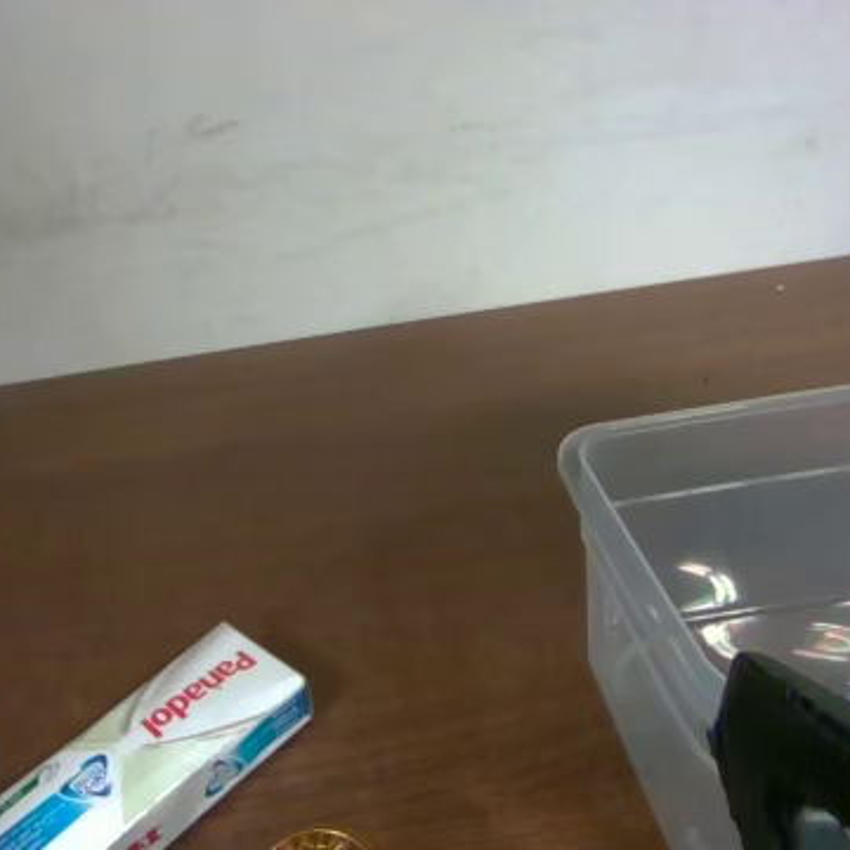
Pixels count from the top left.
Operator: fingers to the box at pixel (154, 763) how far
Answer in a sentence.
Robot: From the end effector fingertips to the box at pixel (154, 763) it is 190 mm.
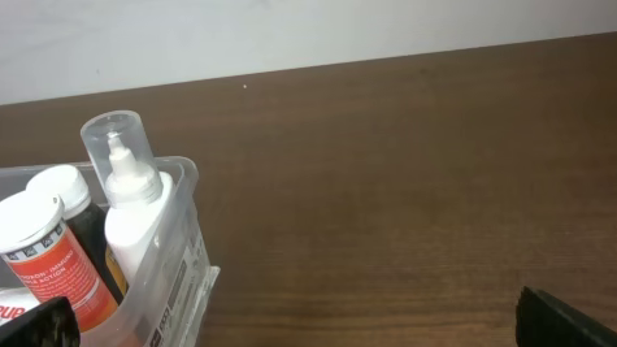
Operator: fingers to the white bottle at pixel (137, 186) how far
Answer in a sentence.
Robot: From the end effector fingertips to the white bottle at pixel (137, 186) it is 139 mm.
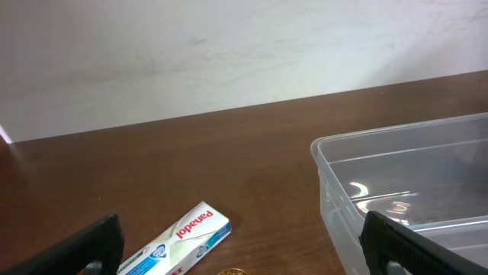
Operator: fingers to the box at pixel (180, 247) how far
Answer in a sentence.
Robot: From the end effector fingertips to the box at pixel (180, 247) it is 190 mm.
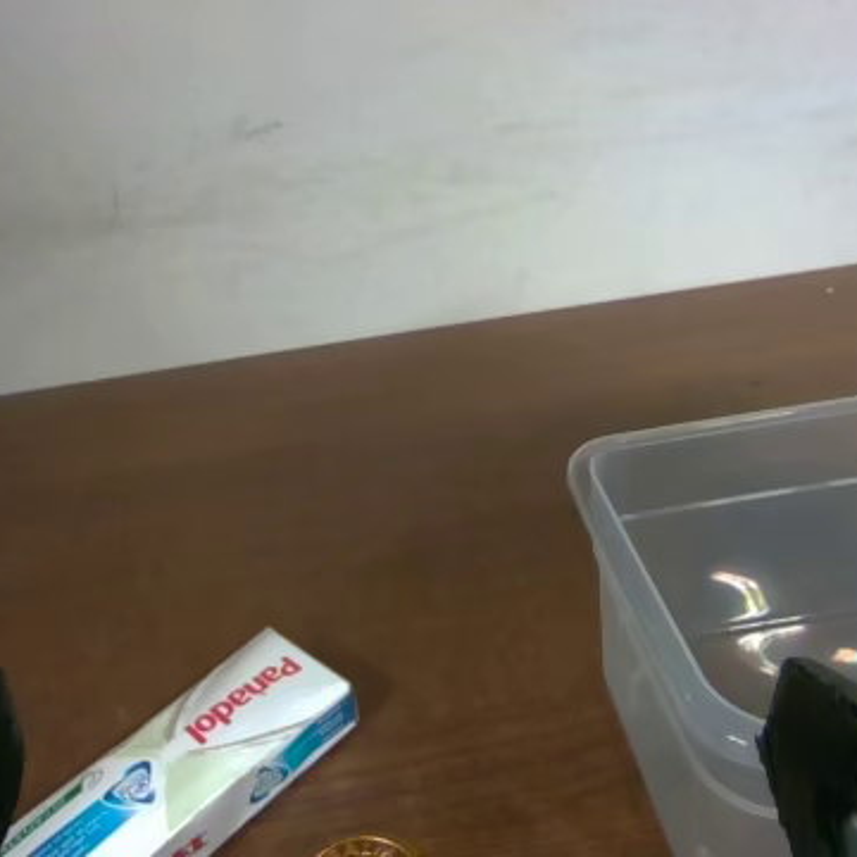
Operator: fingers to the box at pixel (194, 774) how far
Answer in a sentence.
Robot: From the end effector fingertips to the box at pixel (194, 774) it is 190 mm.
